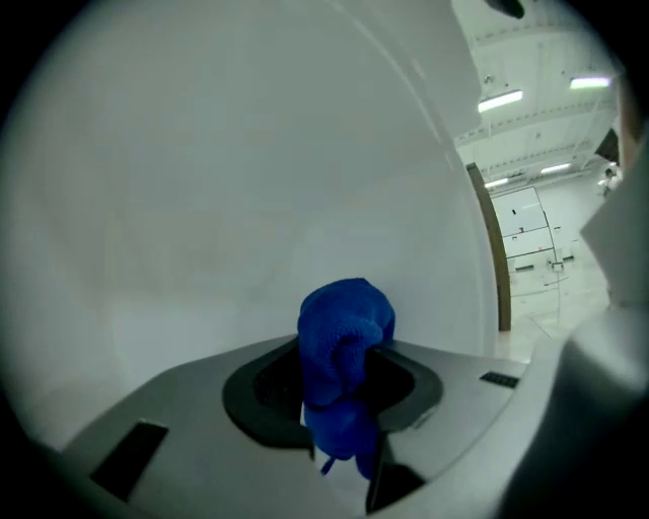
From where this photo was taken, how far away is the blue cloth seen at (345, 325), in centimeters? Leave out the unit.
7
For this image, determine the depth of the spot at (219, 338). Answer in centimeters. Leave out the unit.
11
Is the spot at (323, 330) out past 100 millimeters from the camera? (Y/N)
N
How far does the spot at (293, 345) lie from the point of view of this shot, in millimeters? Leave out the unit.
76
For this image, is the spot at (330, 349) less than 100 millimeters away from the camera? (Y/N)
Y
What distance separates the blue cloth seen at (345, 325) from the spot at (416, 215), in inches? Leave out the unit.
4
